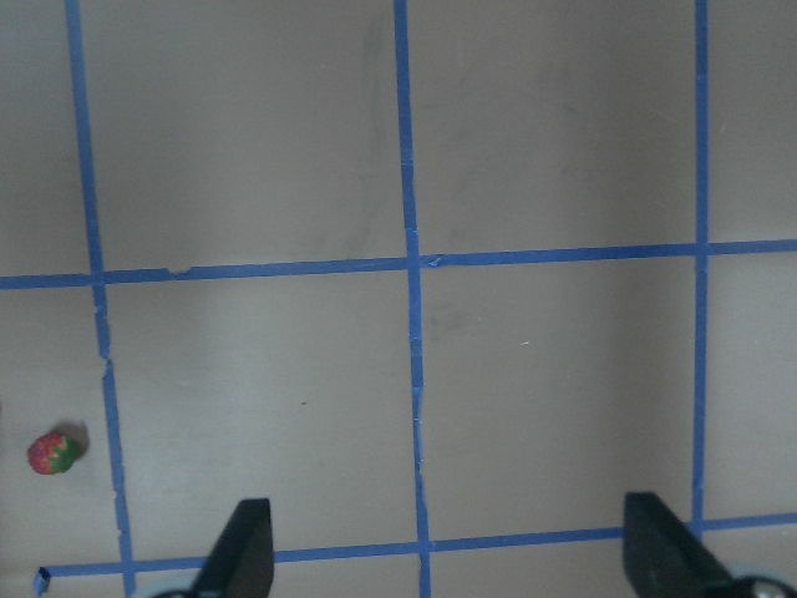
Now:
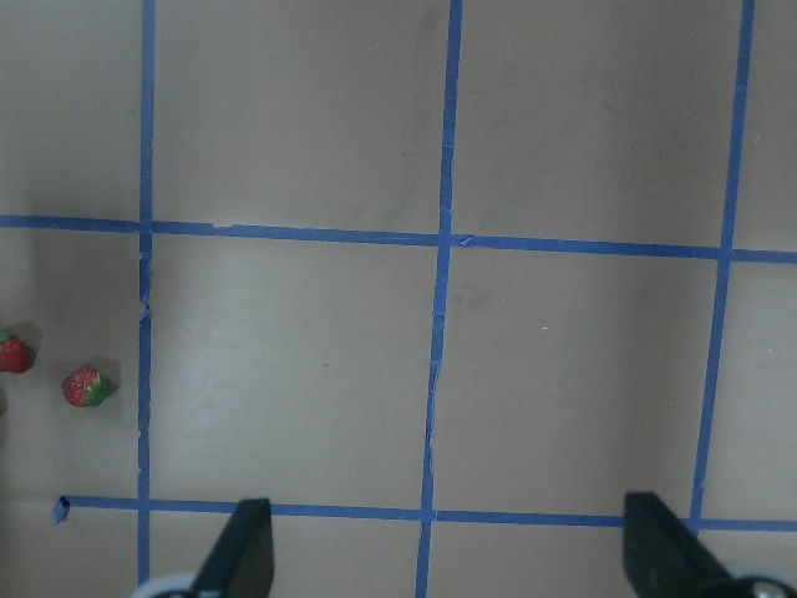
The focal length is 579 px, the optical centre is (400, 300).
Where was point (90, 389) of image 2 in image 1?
[56, 455]
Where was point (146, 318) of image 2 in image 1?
[108, 374]
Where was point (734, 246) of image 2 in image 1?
[709, 239]
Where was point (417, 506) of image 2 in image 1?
[414, 538]
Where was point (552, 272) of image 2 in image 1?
[527, 284]
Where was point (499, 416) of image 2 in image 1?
[488, 437]
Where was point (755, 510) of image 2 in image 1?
[756, 504]
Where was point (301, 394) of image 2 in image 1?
[281, 436]
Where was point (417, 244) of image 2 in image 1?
[386, 269]
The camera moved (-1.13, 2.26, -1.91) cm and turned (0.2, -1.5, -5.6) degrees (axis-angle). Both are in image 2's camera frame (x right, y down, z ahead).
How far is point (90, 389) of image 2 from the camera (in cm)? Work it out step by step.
Match in image 1: (56, 455)
Lens distortion: small
Without the rotation = (56, 455) rotated by (-0.2, 1.5, 5.6) degrees = (63, 422)
Shift in y = 422 - 389 = 33 px
Pixels from centre = 422 - 300 = 122 px
Depth = (focal length * move down - pixels from centre * move ahead) / shift = (579 * 2.26 - 122 * (-1.91)) / 33 = (1308.54 - (-233.02)) / 33 = 1541.56 / 33 = 46.7 cm
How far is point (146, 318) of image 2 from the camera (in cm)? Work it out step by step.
Match in image 1: (108, 374)
Lens distortion: small
Without the rotation = (108, 374) rotated by (-0.2, 1.5, 5.6) degrees = (121, 347)
Shift in y = 347 - 318 = 29 px
Pixels from centre = 347 - 300 = 47 px
Depth = (focal length * move down - pixels from centre * move ahead) / shift = (579 * 2.26 - 47 * (-1.91)) / 29 = (1308.54 - (-89.77)) / 29 = 1398.31 / 29 = 48.2 cm
